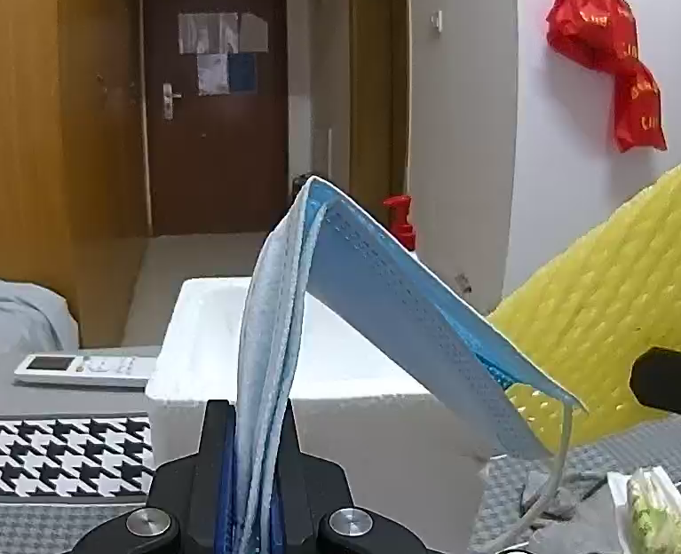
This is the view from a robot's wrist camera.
[request] What's the range from the camera to the spot at pixel (389, 406) (m)? Digits only.
[reply] 0.25
[request] From the camera's point of view, which is nearer: the spot at pixel (125, 44) or the spot at pixel (9, 265)?
[reply] spot at pixel (9, 265)
[request] What's the distance from my viewpoint to the spot at pixel (657, 337) (m)? Digits only.
[reply] 0.15
[request] Which one is less deep in the scene, the spot at pixel (608, 18) or the spot at pixel (125, 148)?
[reply] spot at pixel (608, 18)
[request] How far back from the lens is the spot at pixel (68, 436) (m)? Digits only.
[reply] 0.44
